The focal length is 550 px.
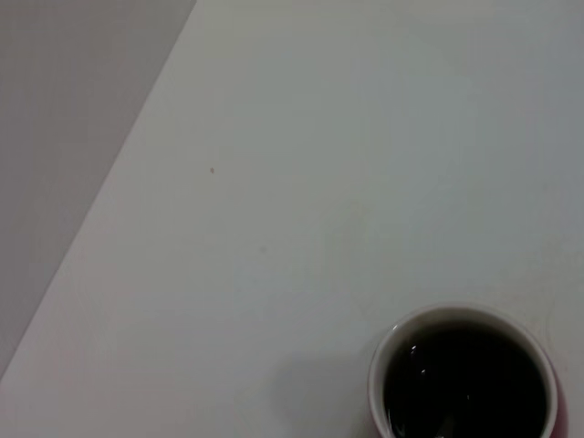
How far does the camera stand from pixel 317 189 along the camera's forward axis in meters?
0.430

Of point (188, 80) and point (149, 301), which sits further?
point (188, 80)

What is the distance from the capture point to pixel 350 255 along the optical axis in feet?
1.288

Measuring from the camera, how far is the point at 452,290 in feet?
1.170

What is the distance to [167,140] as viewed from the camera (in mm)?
514

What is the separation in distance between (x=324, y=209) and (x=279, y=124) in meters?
0.099

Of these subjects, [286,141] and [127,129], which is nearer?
[286,141]

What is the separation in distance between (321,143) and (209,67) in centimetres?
16.2

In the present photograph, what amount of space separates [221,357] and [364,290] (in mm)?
111

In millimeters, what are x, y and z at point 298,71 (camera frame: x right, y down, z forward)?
(12, -134, 496)

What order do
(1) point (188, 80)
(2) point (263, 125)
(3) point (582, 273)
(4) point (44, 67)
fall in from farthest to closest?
(1) point (188, 80) → (2) point (263, 125) → (4) point (44, 67) → (3) point (582, 273)

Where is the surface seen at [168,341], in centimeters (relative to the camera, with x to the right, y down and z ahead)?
(-8.7, 8.9, 41.1)

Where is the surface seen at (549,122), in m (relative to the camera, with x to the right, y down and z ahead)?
(0.183, -0.068, 0.388)

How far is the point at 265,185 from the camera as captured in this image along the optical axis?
1.474ft

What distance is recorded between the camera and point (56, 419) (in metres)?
0.413

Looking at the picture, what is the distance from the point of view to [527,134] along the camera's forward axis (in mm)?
390

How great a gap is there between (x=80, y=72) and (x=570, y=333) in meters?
0.407

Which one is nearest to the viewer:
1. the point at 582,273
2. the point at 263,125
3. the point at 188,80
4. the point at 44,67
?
the point at 582,273

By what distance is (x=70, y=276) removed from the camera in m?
0.474

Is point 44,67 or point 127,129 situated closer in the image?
point 44,67

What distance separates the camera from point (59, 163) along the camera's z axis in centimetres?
46.0

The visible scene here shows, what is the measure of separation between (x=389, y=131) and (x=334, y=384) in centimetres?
19.6

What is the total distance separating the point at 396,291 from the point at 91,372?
0.772ft
